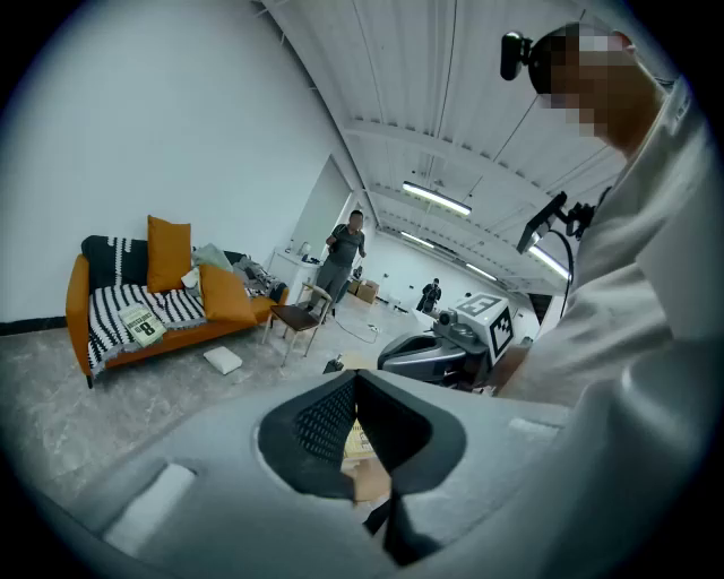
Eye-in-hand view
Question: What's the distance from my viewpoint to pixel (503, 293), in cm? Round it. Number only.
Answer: 443

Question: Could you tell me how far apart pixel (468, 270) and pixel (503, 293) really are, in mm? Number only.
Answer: 1441

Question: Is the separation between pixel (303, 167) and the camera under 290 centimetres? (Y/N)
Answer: Y

